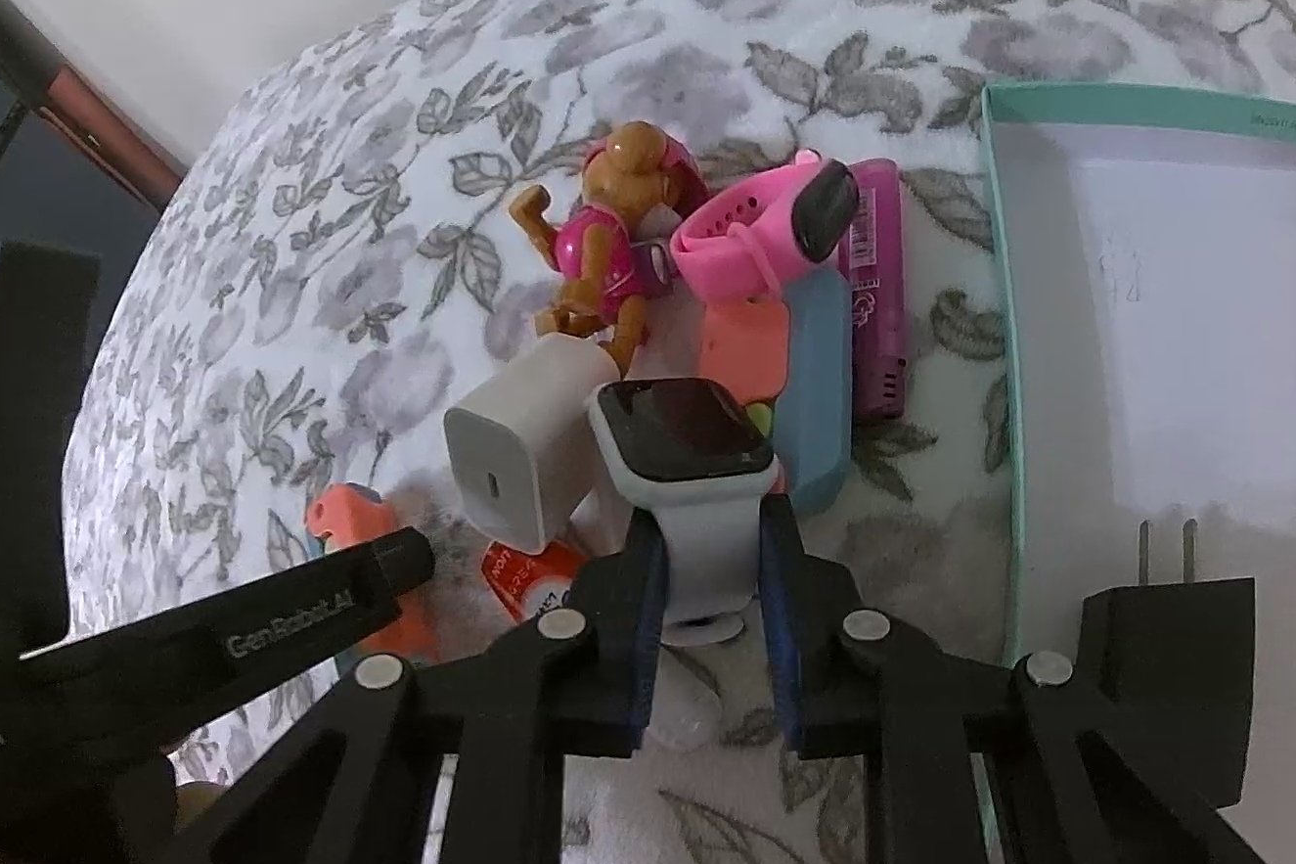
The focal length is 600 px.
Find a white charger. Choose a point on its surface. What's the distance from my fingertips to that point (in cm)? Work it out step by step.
Where the fingertips would meet: pixel (710, 518), depth ≈ 12.9 cm
White charger: pixel (524, 446), depth ≈ 12.5 cm
Forward = object depth - fingertip depth = 12.5 - 12.9 = -0.4 cm
Right of the fingertips ≈ -4.0 cm
Down from the fingertips ≈ -1.6 cm
Straight-line distance = sqrt(forward^2 + right^2 + down^2) = sqrt((-0.4)^2 + (-4.0)^2 + (-1.6)^2) = 4.3 cm
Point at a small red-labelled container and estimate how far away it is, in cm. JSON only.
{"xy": [534, 578], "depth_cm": 14.3}
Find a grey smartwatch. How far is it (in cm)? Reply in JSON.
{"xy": [691, 446], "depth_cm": 12.0}
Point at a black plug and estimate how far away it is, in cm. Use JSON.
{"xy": [1170, 603], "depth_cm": 8.5}
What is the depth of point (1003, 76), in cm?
18.5
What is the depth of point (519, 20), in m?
0.319
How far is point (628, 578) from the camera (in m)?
0.094
